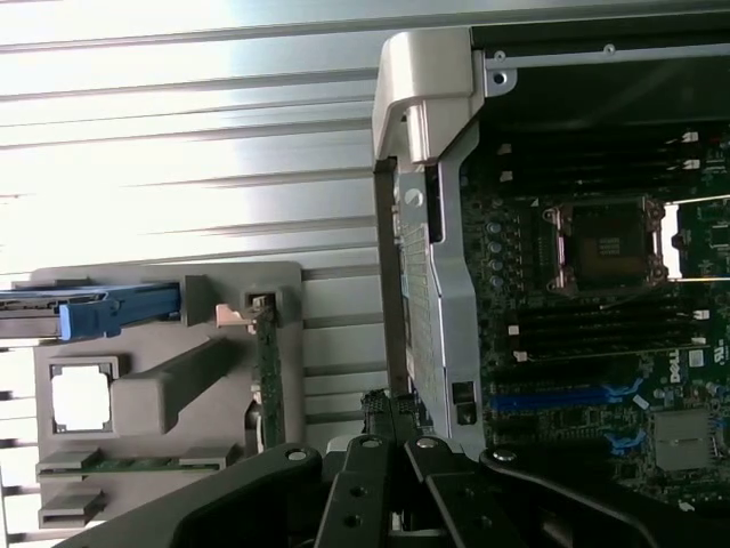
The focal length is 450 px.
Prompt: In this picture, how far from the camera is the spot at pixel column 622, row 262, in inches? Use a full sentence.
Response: The depth of the spot at pixel column 622, row 262 is 13.8 in.

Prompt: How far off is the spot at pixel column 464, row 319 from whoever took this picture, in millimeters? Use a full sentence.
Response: The spot at pixel column 464, row 319 has a depth from the camera of 201 mm.

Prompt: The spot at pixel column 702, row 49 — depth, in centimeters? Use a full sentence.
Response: The camera is separated from the spot at pixel column 702, row 49 by 20.1 cm.

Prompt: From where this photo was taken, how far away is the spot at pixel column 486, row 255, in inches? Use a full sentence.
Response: The camera is separated from the spot at pixel column 486, row 255 by 13.8 in.

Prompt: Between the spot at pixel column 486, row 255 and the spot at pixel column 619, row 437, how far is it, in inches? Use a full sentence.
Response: From the spot at pixel column 619, row 437 to the spot at pixel column 486, row 255 it is 7.2 in.

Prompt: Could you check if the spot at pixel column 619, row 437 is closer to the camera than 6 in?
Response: no

